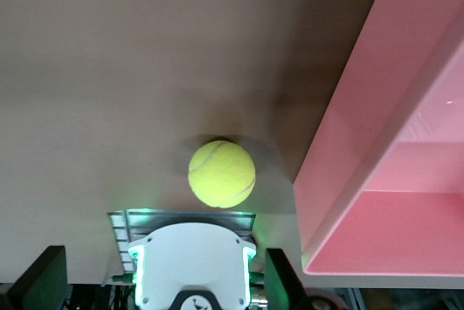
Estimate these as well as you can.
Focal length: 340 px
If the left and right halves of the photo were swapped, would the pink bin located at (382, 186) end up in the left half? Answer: Yes.
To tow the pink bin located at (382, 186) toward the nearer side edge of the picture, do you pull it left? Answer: No.
